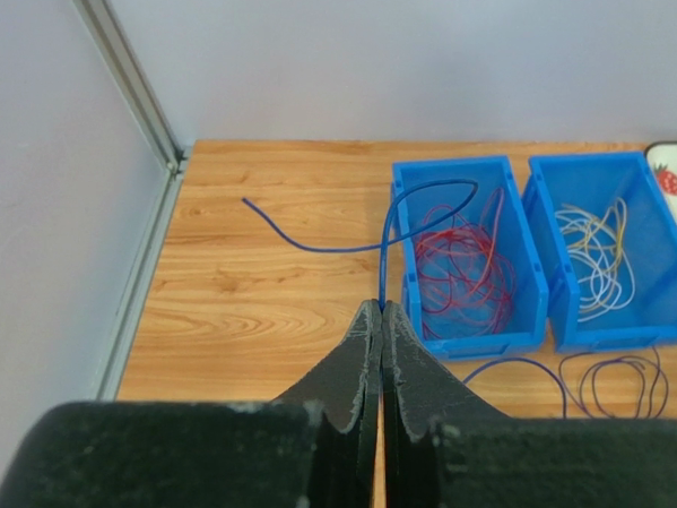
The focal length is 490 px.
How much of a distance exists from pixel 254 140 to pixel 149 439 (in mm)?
827

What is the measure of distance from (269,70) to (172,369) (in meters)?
0.428

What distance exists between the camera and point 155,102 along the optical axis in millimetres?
769

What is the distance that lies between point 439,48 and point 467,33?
4.2cm

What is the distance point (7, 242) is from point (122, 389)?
0.208 metres

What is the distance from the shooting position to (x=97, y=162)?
668 millimetres

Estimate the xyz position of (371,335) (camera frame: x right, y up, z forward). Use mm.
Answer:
(8, -19, 112)

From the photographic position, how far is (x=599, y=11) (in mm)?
586

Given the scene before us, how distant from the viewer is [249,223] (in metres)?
0.732

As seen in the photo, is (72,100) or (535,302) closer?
(535,302)

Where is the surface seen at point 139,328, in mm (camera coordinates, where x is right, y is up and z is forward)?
(-253, -96, 653)

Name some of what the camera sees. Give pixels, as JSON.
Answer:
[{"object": "dark blue-purple cable", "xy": [430, 186]}]

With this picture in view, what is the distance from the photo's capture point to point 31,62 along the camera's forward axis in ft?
1.808

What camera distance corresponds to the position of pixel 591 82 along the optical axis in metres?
0.673

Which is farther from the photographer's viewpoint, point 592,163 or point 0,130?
point 592,163

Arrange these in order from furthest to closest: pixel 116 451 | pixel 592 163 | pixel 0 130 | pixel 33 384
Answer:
pixel 592 163
pixel 33 384
pixel 0 130
pixel 116 451

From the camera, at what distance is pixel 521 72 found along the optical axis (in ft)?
2.207

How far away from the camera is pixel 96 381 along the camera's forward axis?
0.651 metres
